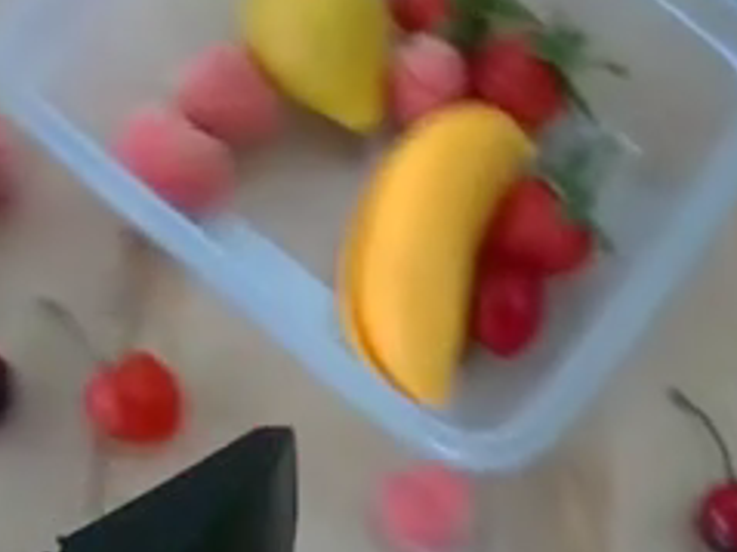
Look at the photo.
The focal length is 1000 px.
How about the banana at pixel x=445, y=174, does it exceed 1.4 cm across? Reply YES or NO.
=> YES
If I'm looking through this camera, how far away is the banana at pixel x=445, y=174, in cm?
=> 28.4
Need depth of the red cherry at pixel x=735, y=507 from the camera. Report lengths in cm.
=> 28.4
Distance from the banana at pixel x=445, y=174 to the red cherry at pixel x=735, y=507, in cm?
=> 12.6
